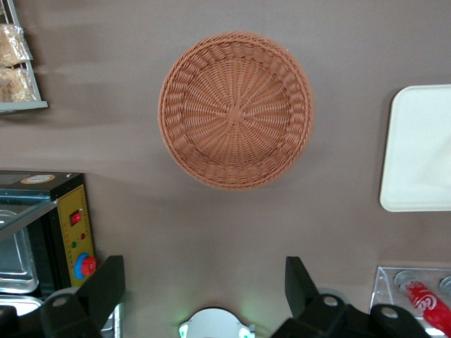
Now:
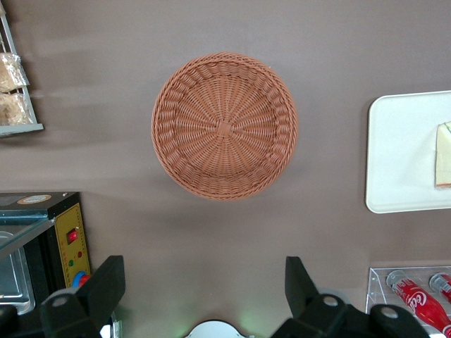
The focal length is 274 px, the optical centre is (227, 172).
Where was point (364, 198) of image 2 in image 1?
[378, 195]
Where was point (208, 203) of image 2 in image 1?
[215, 192]
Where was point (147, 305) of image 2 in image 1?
[149, 289]
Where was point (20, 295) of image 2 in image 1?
[24, 273]
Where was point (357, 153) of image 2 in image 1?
[375, 147]
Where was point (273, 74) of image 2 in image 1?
[290, 58]
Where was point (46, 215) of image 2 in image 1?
[48, 197]
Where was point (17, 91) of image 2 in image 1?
[20, 66]
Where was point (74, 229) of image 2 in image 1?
[77, 211]
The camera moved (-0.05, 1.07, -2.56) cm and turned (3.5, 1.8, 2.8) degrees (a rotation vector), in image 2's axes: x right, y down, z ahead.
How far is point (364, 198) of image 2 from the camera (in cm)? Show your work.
Match in image 1: (378, 195)
Lens distortion: small
Without the rotation = (378, 195) rotated by (-3.5, -1.8, -2.8) degrees = (369, 204)
Disparity in y = 204 - 198 = 6 px, too small to triangulate
Depth ≈ 63.4 cm
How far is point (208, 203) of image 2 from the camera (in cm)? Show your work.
Match in image 1: (215, 192)
Lens distortion: small
Without the rotation = (215, 192) rotated by (-3.5, -1.8, -2.8) degrees = (208, 210)
Disparity in y = 210 - 203 = 7 px, too small to triangulate
Depth ≈ 64.2 cm
